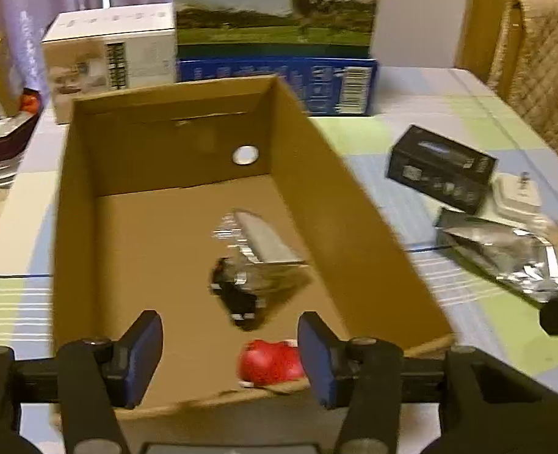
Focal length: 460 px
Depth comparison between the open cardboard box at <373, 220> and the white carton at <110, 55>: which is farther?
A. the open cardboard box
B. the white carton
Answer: B. the white carton
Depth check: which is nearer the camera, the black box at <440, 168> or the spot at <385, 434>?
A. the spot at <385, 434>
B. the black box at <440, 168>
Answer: A. the spot at <385, 434>
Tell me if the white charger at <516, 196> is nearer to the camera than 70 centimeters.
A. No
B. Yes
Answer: B. Yes
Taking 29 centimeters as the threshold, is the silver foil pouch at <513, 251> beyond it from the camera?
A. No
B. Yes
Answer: B. Yes
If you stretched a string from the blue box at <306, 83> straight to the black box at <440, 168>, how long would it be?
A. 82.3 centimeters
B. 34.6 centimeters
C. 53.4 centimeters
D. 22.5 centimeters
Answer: D. 22.5 centimeters
